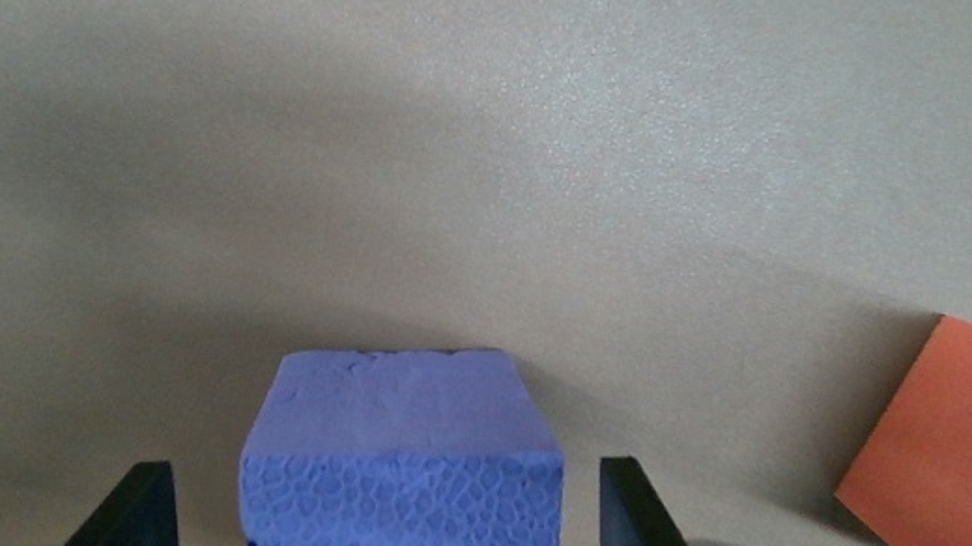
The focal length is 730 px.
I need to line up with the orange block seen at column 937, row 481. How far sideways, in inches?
right: 5.3 in
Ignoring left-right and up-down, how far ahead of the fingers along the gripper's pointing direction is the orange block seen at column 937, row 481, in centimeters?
approximately 1.0 cm
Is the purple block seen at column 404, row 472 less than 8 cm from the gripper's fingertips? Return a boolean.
true
